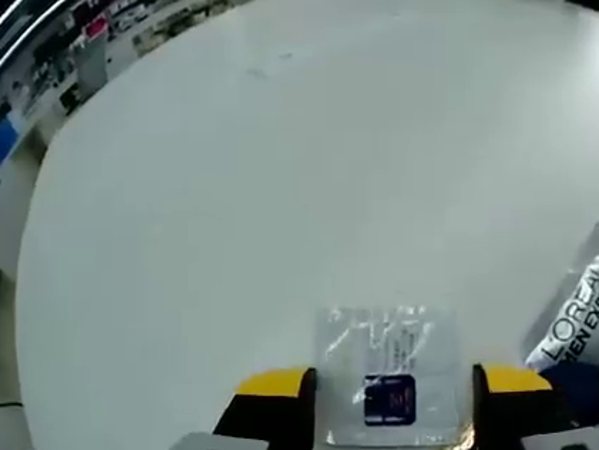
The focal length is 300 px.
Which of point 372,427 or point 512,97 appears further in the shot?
point 512,97

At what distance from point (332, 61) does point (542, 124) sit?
21.7 cm

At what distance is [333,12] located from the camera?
1.386ft

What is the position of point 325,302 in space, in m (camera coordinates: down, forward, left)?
(0.037, 0.142, -0.012)

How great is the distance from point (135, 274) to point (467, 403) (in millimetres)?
214

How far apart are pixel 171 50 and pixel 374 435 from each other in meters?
0.738

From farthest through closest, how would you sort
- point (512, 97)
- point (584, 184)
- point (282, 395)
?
point (512, 97) > point (584, 184) > point (282, 395)

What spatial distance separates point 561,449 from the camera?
0.108ft

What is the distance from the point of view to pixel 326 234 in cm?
16.4

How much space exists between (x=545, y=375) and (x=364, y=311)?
9.1 centimetres

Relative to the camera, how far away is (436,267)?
13.5 cm

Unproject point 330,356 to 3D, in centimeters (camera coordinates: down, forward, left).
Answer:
(5.9, 12.6, -1.2)

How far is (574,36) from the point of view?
0.276 meters

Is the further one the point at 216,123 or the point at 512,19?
the point at 512,19

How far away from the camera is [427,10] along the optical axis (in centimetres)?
36.7

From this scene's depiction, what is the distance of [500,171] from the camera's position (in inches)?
6.12

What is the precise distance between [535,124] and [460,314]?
0.171 meters

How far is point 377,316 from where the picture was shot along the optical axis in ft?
0.427

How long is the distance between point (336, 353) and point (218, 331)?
0.212ft

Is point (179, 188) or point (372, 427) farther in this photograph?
point (179, 188)

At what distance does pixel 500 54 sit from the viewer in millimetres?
245

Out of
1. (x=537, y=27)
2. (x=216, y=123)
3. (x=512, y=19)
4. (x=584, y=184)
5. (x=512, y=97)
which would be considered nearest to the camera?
(x=584, y=184)

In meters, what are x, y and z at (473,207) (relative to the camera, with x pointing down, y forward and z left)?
(-0.011, 0.147, -0.095)
